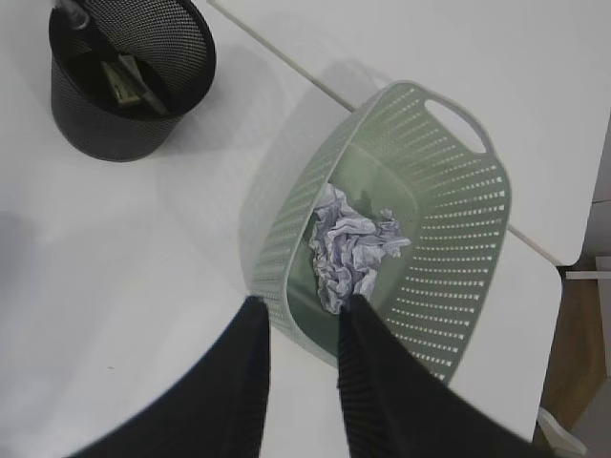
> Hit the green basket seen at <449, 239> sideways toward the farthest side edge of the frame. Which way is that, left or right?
left
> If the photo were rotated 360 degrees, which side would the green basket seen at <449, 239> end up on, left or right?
right
